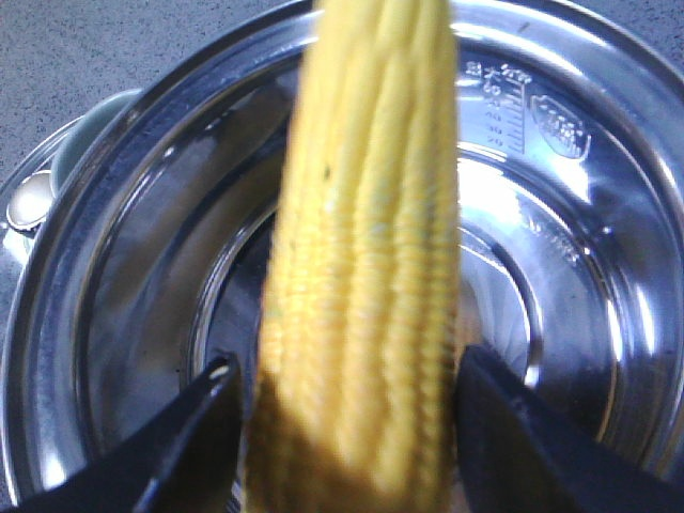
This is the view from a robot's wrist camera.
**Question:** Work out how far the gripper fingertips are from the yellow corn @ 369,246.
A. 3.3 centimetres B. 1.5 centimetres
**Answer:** A

